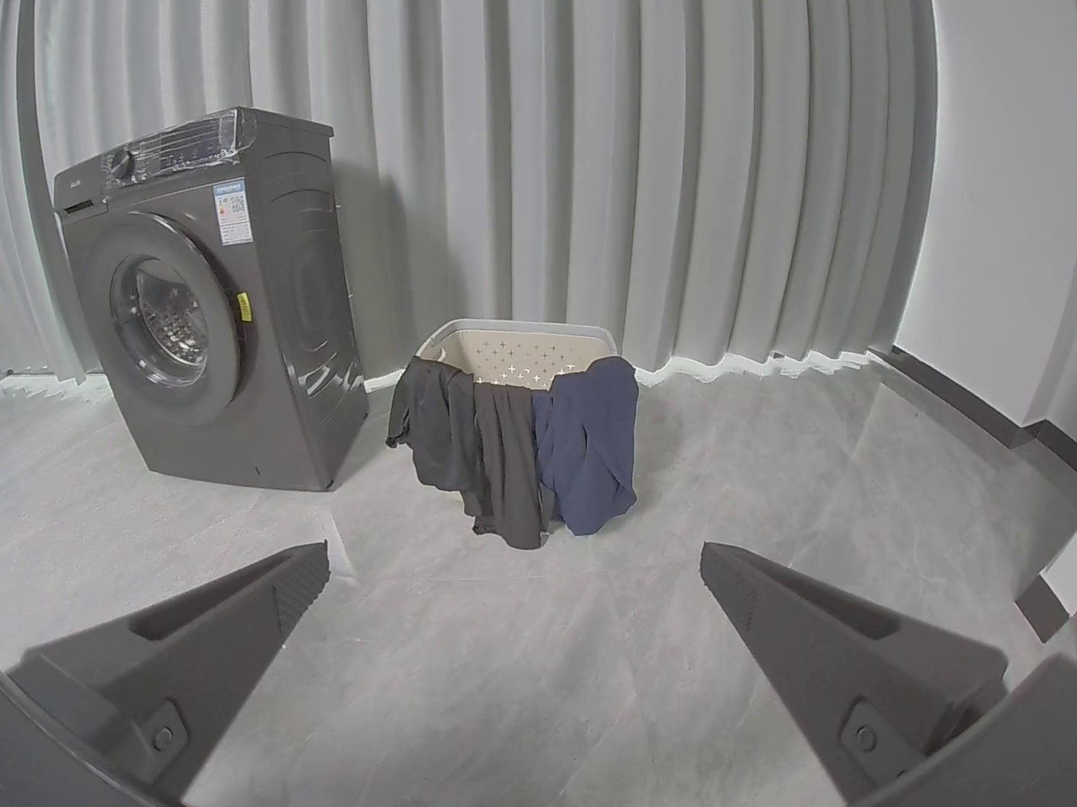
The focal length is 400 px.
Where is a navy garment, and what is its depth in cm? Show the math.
Pixel: (589, 443)
Opposite edges: (537, 450), (634, 443)
Size in pixels = √((634 − 537)² + (450 − 443)²) = 97 px
True size ≈ 17.3 cm
Distance = focal length × true size / size in pixels = 400 × 17.3 / 97 = 71.3 cm
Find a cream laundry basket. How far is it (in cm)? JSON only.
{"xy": [520, 351], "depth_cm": 93.4}
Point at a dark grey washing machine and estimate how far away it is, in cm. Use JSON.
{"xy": [210, 300], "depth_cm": 62.7}
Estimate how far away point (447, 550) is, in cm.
74.4
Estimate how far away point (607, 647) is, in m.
0.543
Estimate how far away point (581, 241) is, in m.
1.236
